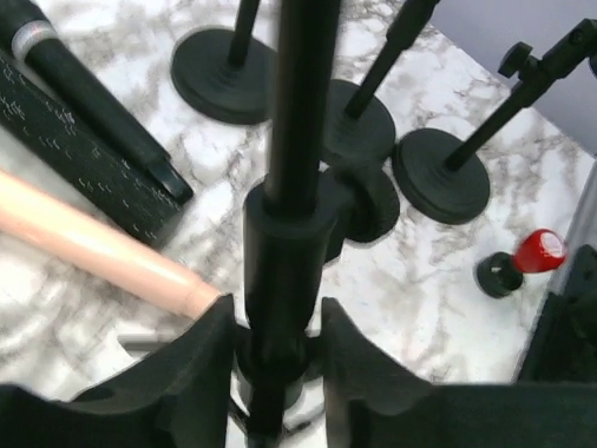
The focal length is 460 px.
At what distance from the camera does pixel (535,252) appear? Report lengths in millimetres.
Maybe 380 millimetres.
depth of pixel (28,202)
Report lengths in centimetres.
Looks like 28.9 centimetres.
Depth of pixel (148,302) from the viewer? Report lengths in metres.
Close to 0.319 metres.
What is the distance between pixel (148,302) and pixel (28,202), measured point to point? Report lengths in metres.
roughly 0.098 metres
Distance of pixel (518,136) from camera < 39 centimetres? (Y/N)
N
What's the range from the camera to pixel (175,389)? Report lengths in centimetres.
7.5 centimetres, roughly.
